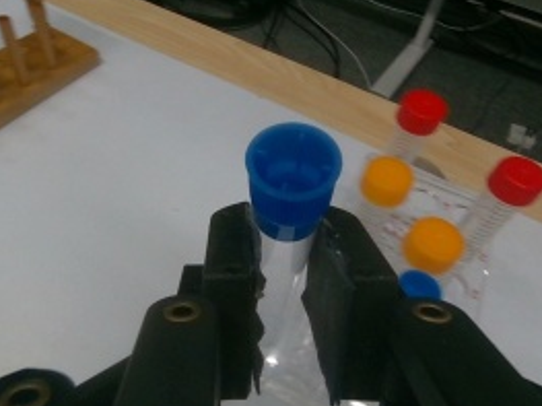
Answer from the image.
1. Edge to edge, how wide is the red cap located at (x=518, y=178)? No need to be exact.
Around 2 cm.
